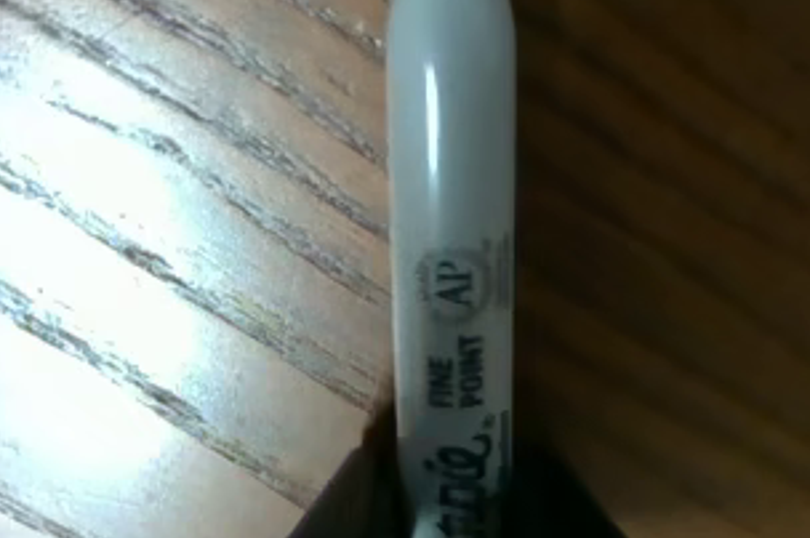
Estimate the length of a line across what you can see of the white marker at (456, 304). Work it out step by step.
Actual size ≈ 1.1 cm
Opposite edges: (395, 304), (510, 304)
Size in pixels = 510 − 395 = 115 px
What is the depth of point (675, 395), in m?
0.093
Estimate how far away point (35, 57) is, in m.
0.081
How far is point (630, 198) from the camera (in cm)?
8.4
